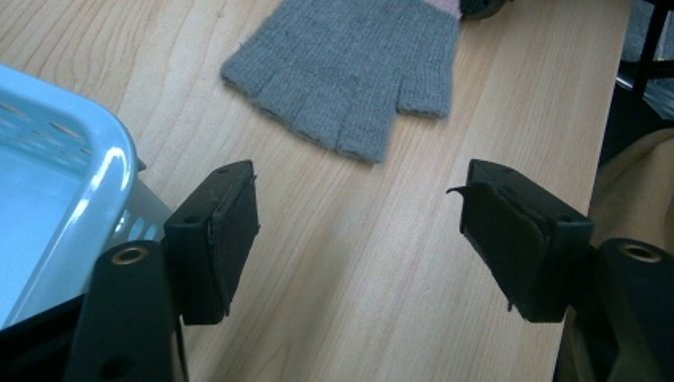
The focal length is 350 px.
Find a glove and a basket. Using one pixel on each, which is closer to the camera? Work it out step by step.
Glove: pixel (342, 61), depth ~ 18.3 cm
Basket: pixel (80, 207), depth ~ 7.4 cm
Comparison: 7.4 < 18.3
Answer: basket
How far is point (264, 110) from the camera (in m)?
0.175
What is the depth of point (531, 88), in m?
0.211
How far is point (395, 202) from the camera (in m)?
0.174
